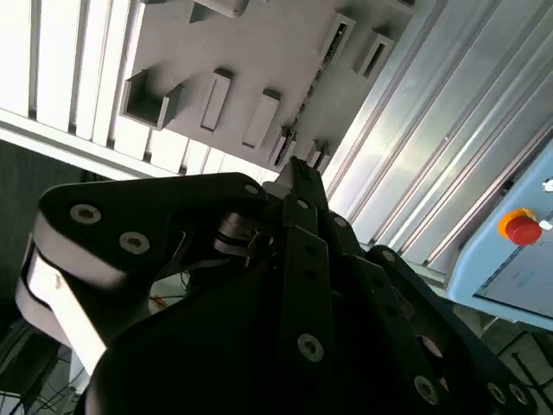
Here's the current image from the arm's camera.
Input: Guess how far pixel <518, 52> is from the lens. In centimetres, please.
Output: 29.8 centimeters
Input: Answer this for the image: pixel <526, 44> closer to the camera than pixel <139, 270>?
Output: no
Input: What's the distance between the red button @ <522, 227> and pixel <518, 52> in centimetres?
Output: 16.3 centimeters
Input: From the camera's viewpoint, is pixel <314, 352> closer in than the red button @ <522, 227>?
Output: yes
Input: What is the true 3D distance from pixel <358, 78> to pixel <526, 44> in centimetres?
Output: 14.6 centimeters
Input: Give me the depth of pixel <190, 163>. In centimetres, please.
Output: 37.1 centimeters
